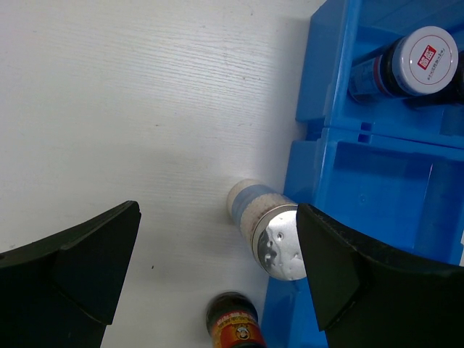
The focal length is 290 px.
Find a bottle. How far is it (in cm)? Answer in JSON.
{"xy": [416, 65], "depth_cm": 26.2}
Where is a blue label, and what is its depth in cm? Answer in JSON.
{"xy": [254, 191], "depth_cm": 29.0}
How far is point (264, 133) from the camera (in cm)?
35.0
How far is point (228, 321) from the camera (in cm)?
32.0
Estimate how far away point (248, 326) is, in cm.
30.9
